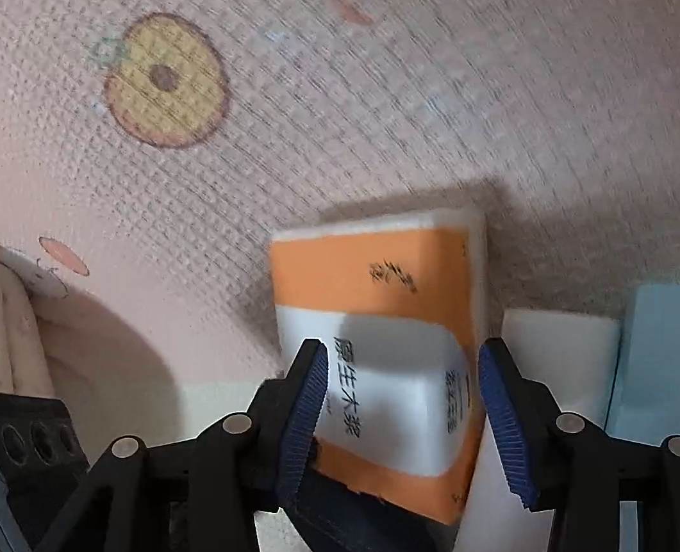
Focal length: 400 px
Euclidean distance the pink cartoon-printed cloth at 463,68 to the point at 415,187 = 0.046 m
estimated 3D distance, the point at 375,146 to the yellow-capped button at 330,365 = yellow-capped button not visible
